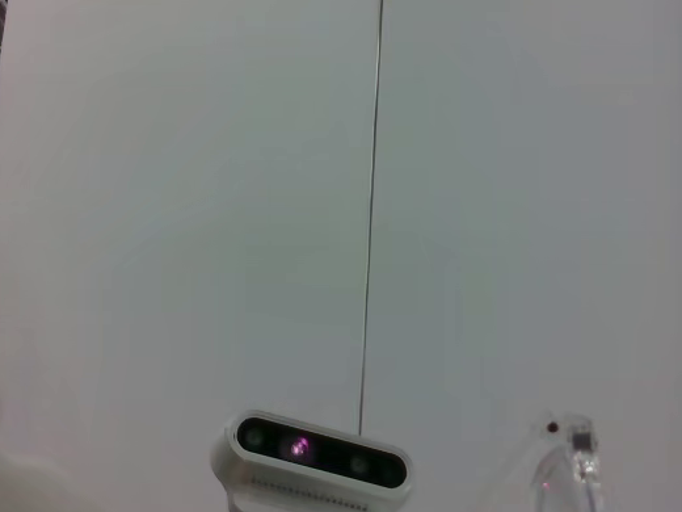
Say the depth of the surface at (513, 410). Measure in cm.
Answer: 77.9 centimeters
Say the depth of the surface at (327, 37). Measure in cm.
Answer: 78.9 centimeters
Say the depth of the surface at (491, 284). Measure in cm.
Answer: 78.4 centimeters
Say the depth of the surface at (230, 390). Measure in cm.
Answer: 75.2 centimeters
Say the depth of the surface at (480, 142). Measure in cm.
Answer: 79.2 centimeters
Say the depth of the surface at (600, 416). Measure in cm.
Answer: 78.7 centimeters
